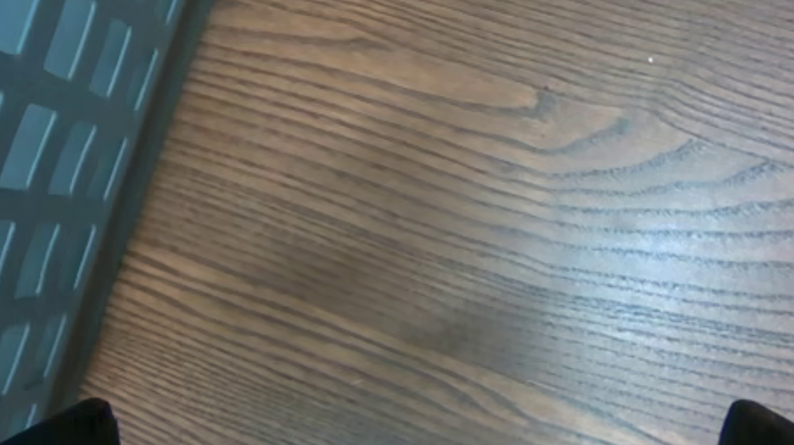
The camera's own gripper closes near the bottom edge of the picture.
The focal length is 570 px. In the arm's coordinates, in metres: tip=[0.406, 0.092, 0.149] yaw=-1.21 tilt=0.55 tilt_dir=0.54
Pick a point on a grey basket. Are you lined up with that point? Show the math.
Grey basket: pixel (27, 16)
Spot straight below the gripper: (445, 336)
Error right in the image: about -0.107 m
Error up in the image: about 0.095 m
Image right, in the arm's axes = (cos(yaw), sin(yaw)) = (cos(-1.21), sin(-1.21)) = (0.353, -0.936)
Image up, in the arm's axes = (-sin(yaw), cos(yaw)) = (0.936, 0.353)
Move = error right * image right + error up * image up = -0.107 * (0.353, -0.936) + 0.095 * (0.936, 0.353) = (0.051, 0.134) m
Target = tip + move = (0.406, 0.092) + (0.051, 0.134) = (0.457, 0.226) m
Distance to move = sqrt(0.051^2 + 0.134^2) = 0.143 m
Lined up (within 0.02 m)? 0.143 >= 0.02, so no
